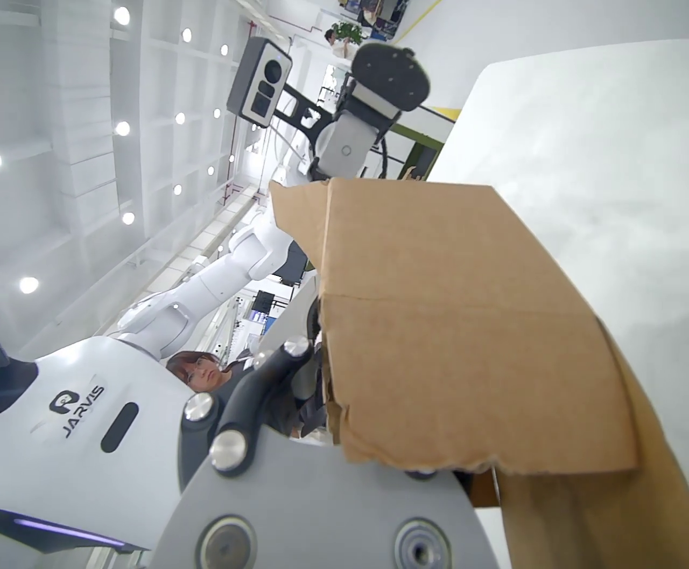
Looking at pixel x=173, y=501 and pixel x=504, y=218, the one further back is pixel x=173, y=501.
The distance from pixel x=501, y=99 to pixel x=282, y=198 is 475 millimeters.
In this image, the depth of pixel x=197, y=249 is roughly 6259 millimeters.
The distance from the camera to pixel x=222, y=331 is 5618 millimeters.
